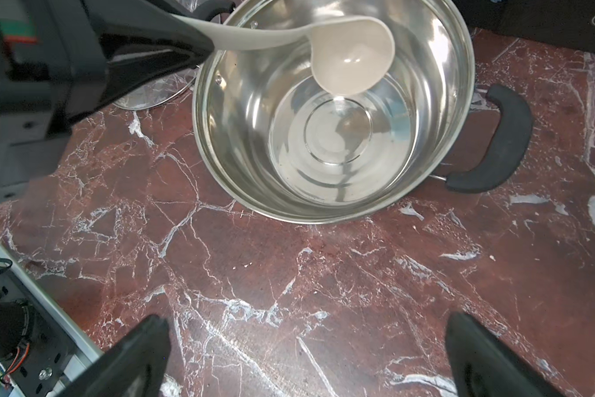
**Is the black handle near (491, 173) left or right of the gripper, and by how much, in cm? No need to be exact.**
Probably 13 cm to the right.

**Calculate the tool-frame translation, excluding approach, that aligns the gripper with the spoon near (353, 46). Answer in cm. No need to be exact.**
In the tool frame, pointing the fingers straight at the spoon near (353, 46) calls for a shift of 5 cm to the right and 5 cm up.

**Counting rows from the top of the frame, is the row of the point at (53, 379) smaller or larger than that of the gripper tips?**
The row number is larger for the point at (53, 379).

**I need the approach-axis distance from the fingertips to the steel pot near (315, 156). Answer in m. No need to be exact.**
0.27 m forward.

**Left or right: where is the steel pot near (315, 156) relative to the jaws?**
Right for the steel pot near (315, 156).

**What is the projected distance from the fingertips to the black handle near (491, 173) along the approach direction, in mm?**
117 mm more.

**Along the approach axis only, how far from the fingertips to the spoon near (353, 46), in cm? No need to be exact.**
Close to 26 cm.

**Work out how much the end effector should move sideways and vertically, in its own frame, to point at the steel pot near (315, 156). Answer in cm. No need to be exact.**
Move the gripper 1 cm to the right and 8 cm down.

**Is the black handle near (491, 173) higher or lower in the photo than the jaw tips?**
In the photo, the black handle near (491, 173) appears higher than the jaw tips.

